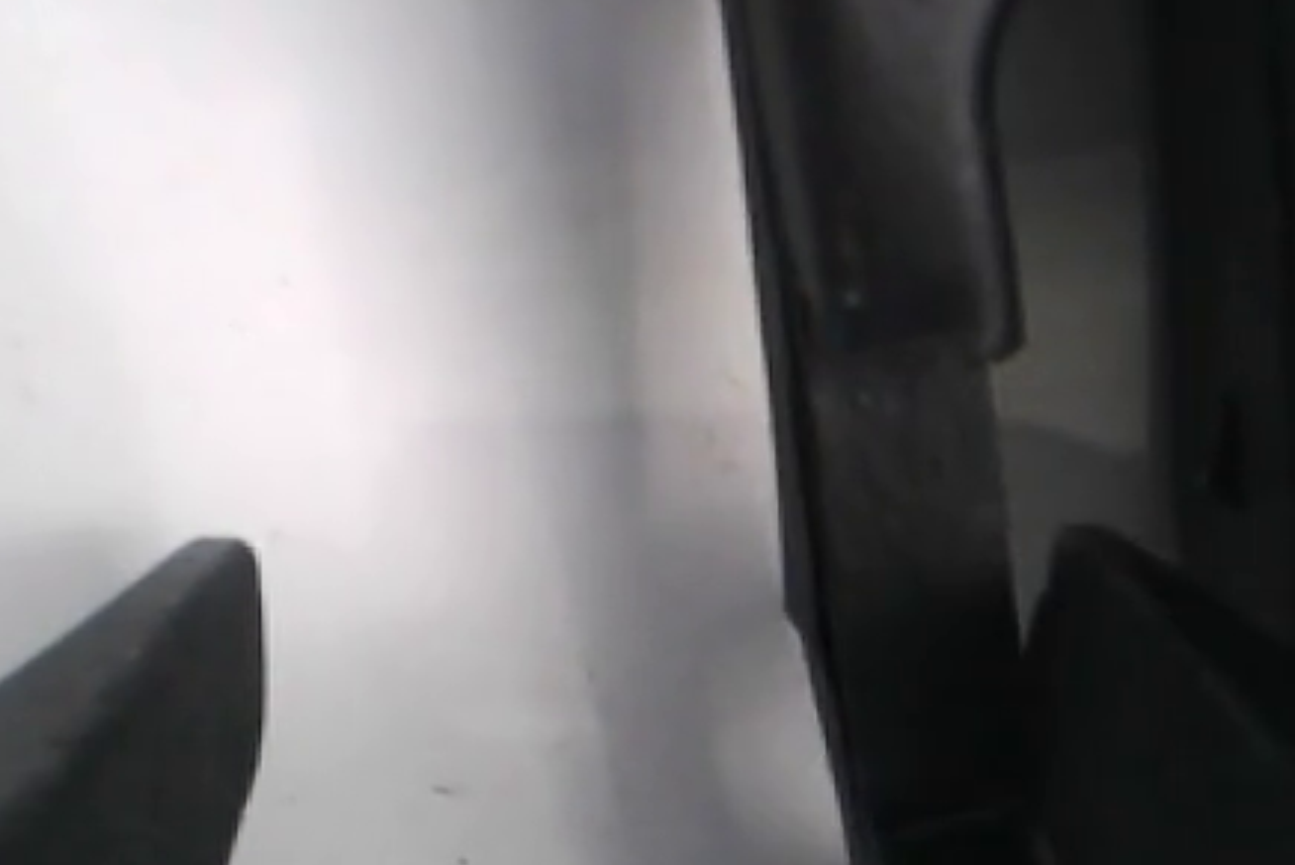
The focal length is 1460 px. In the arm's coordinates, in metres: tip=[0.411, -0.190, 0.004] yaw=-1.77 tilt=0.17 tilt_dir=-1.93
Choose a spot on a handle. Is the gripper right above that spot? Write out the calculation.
Handle: at (895, 527)
Spot straight below the gripper: (611, 539)
Offset right in the picture ~ 0.015 m
Offset up in the picture ~ 0.020 m
Picture right, in the arm's axes = (cos(yaw), sin(yaw)) = (cos(-1.77), sin(-1.77)) = (-0.198, -0.980)
Picture up, in the arm's axes = (-sin(yaw), cos(yaw)) = (0.980, -0.198)
Move = offset right * picture right + offset up * picture up = 0.015 * (-0.198, -0.980) + 0.020 * (0.980, -0.198) = (0.017, -0.019) m
Target = tip + move = (0.411, -0.190) + (0.017, -0.019) = (0.428, -0.209) m
Distance to move = sqrt(0.017**2 + (-0.019)**2) = 0.025 m
Lined up (within 0.02 m)? 0.025 >= 0.02, so no
